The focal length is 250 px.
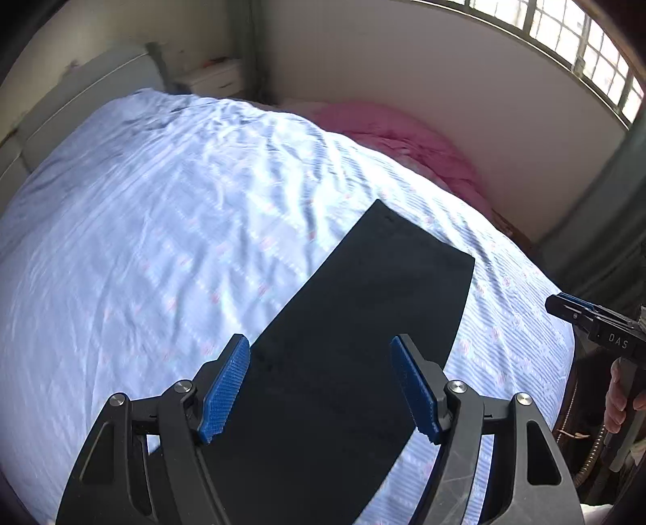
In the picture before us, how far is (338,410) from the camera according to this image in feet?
0.78

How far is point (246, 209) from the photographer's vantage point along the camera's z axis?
37.2cm

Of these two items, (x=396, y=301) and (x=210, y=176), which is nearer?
(x=396, y=301)

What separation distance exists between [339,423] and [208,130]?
2.259 feet

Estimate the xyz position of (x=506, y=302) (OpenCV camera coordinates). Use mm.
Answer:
(291, 47, 299)

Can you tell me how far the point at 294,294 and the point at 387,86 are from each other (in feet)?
3.77

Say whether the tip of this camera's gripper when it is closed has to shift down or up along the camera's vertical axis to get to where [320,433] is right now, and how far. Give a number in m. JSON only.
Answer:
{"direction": "down", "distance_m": 0.139}

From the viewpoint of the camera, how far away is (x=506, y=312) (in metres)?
0.29

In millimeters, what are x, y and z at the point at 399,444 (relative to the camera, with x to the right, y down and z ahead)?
(89, 193, 215)

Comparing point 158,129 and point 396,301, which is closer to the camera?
point 396,301

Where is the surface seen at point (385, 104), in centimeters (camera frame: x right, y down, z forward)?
(32.7, -83.5, 98.4)

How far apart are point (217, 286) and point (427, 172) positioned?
0.91m

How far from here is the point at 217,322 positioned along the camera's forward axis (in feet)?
0.93

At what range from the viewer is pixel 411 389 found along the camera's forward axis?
0.08 metres

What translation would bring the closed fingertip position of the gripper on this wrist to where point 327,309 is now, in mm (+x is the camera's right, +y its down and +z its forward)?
(9, 10, 163)

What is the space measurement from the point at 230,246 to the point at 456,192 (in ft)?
3.18

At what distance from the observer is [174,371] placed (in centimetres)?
25.0

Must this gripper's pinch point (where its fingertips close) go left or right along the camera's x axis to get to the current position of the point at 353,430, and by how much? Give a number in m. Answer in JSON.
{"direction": "right", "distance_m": 0.037}

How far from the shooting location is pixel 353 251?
33.4 centimetres

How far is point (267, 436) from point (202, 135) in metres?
0.65

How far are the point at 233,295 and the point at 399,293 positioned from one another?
21.4cm

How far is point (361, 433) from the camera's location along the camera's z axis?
22.4cm

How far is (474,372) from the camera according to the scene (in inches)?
9.89

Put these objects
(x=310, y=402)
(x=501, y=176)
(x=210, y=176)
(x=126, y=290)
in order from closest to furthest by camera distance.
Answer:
1. (x=310, y=402)
2. (x=126, y=290)
3. (x=210, y=176)
4. (x=501, y=176)

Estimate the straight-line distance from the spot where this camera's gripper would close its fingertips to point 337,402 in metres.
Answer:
0.16

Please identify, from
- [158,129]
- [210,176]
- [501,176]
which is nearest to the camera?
[210,176]

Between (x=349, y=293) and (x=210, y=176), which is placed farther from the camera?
(x=210, y=176)
